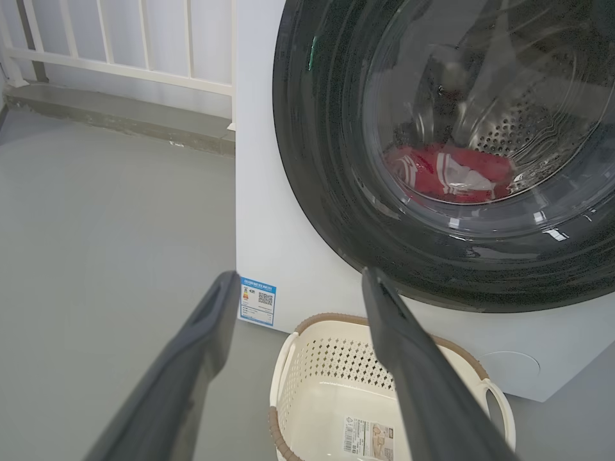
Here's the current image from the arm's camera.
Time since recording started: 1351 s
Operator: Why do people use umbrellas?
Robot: People use umbrellas to stay dry in the rain or shaded from the sun.
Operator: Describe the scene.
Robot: A white front-loading washing machine with a dark round door stands on a grey floor, with some red and white fabric inside its drum. A cream basket with a brown rim sits in front of it, and two dark gripper fingers reach in from the bottom. A white railing runs along a low ledge at the upper left.
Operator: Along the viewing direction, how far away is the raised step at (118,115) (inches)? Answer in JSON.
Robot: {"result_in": 42.3}
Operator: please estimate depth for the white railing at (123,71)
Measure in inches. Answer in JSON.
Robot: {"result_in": 41.3}
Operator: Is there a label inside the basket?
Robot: Yes, there is a printed label at the bottom of the basket.
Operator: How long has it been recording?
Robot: It has been recording for 1351 seconds.
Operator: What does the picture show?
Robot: It shows a gripper above a cream laundry basket in front of a white washing machine.
